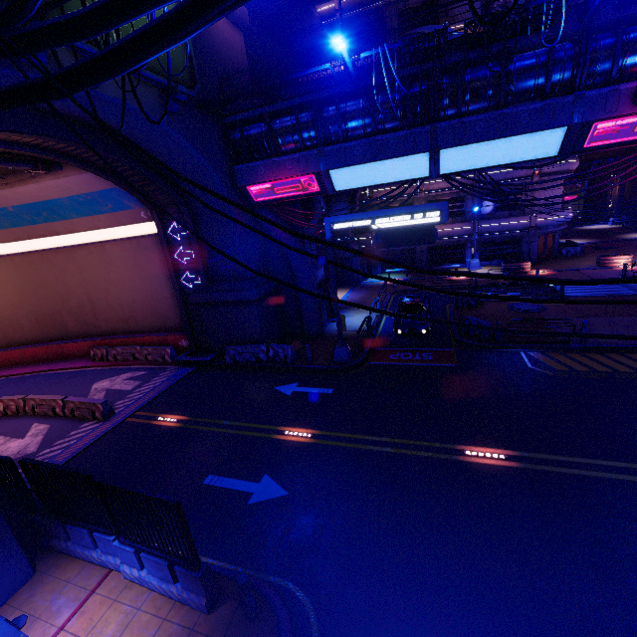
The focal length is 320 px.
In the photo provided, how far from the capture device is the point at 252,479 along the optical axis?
10094 mm

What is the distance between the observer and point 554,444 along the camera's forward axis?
9.81 metres

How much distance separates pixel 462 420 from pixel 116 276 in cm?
2184

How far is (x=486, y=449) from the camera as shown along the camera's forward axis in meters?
9.99

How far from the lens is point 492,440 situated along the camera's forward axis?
10.3 metres

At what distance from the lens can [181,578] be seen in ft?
21.6

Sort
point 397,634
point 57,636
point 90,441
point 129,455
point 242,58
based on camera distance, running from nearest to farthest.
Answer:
point 397,634, point 57,636, point 129,455, point 90,441, point 242,58

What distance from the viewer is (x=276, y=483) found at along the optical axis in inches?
386

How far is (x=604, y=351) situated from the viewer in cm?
1454

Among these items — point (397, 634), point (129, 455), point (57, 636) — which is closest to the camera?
point (397, 634)

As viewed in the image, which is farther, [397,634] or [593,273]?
[593,273]

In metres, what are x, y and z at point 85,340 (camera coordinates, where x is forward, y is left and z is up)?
(22.41, 16.42, -1.58)

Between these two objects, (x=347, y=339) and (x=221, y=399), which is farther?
(x=347, y=339)

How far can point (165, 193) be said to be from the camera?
16.9 metres

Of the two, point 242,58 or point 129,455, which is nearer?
point 129,455

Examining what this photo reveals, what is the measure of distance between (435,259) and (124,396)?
31.0m

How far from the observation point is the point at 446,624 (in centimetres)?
604

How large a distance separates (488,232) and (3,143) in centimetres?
3461

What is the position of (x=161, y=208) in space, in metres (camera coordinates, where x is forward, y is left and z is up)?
(2.90, 1.43, 1.00)

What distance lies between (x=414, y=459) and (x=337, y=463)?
95.1 inches

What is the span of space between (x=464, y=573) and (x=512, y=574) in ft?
3.13

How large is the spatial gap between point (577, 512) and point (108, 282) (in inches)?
1003

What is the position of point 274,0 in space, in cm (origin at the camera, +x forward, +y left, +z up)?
(2408, 335, 2404)
